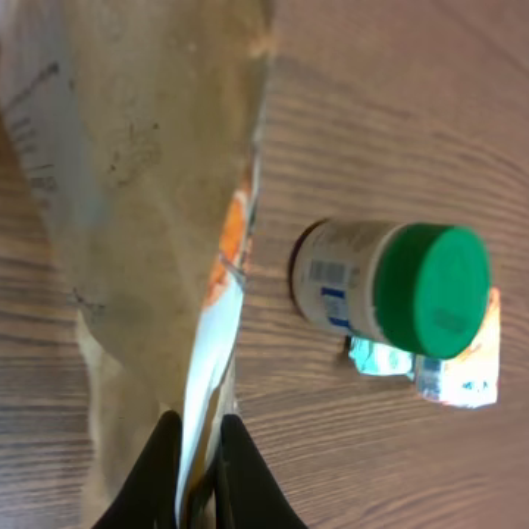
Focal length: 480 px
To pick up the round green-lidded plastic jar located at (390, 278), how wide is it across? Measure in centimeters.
5.8 centimeters.
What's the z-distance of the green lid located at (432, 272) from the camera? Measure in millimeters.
218 millimeters.
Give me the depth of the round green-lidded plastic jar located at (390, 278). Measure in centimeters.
22.5 centimeters.
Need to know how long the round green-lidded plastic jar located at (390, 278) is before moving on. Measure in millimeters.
102 millimeters.
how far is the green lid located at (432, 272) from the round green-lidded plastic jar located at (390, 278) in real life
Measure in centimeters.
1.9 centimeters.
